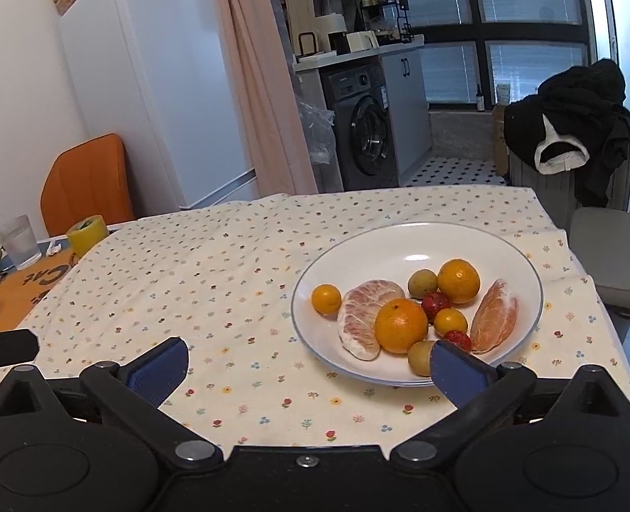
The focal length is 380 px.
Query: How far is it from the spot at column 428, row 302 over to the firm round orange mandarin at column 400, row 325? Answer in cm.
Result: About 4.2cm apart.
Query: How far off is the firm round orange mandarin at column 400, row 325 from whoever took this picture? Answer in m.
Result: 0.267m or so.
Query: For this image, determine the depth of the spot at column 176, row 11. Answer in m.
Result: It's about 0.944m away.
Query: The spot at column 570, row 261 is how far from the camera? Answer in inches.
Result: 12.8in.
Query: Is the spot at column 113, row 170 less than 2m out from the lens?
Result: yes
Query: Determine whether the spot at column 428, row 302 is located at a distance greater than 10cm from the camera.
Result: yes
